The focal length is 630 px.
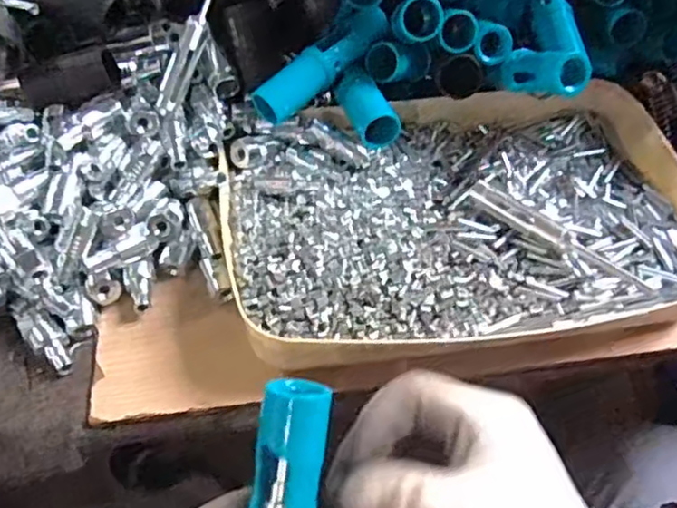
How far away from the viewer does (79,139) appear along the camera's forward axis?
1.410 feet

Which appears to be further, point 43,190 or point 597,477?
point 597,477

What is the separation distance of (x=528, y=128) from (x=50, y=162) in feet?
1.255

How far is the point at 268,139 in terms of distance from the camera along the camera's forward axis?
49.1 centimetres

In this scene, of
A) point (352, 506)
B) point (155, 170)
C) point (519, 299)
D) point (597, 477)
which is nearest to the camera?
point (352, 506)

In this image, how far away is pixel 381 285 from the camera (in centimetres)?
39.8

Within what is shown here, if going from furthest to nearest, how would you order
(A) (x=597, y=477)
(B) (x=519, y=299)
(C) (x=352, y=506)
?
(A) (x=597, y=477) > (B) (x=519, y=299) > (C) (x=352, y=506)

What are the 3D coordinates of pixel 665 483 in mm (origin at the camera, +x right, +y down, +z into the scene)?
(254, 178, 487)

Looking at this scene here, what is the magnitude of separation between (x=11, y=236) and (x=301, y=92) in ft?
0.725

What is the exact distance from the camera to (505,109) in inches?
21.79

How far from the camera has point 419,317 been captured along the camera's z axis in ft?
1.275

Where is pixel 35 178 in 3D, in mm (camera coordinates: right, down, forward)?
(-207, -52, 430)

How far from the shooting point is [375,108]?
17.76 inches

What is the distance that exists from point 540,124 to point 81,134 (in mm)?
373

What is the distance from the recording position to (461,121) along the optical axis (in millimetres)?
537

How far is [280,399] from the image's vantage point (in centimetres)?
26.5

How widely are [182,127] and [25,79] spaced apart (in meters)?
0.114

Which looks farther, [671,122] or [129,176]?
[671,122]

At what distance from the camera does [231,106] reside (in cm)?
47.7

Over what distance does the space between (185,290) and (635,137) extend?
37.1 centimetres

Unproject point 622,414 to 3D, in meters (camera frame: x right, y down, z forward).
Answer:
(0.237, 0.134, 0.524)

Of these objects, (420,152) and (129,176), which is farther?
(420,152)

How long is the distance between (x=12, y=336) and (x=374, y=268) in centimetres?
24.9
